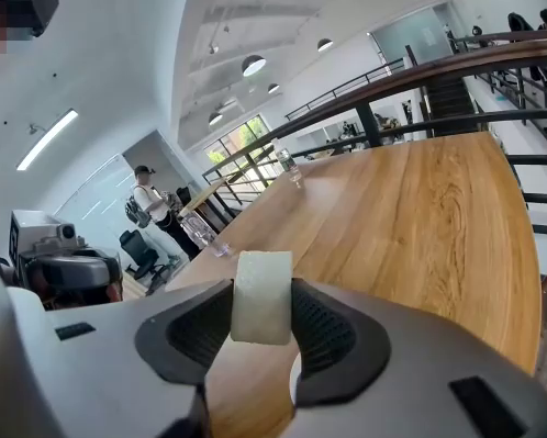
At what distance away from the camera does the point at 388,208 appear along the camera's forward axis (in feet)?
1.140

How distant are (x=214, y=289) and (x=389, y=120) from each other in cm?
550.7

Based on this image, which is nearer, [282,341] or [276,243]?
[282,341]

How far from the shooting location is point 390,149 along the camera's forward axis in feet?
1.645

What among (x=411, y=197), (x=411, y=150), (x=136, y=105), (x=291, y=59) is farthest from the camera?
(x=291, y=59)

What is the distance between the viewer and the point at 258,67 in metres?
2.218

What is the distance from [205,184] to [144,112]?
6.098 feet

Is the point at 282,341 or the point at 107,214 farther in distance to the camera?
the point at 107,214

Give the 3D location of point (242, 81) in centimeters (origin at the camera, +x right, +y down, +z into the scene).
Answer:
(-94.3, -435.7, 419.1)

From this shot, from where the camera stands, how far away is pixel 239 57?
291.2 centimetres

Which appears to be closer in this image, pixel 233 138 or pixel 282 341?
pixel 282 341

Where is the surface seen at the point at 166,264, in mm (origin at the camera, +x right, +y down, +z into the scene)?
(-1950, 868, 2679)

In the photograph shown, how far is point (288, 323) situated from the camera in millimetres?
98

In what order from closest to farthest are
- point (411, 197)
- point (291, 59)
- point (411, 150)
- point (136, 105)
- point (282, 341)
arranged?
point (282, 341)
point (411, 197)
point (411, 150)
point (136, 105)
point (291, 59)

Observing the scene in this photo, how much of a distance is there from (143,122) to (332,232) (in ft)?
11.624

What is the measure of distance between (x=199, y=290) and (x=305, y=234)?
0.392m

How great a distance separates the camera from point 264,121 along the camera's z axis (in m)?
5.469

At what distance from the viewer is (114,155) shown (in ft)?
6.774

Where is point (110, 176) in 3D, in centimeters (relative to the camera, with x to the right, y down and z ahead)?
(-296.4, -71.9, 215.5)

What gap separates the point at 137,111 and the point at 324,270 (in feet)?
12.134

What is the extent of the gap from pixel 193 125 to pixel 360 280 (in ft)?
17.742

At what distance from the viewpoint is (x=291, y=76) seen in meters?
4.657

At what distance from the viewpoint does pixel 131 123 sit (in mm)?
2076
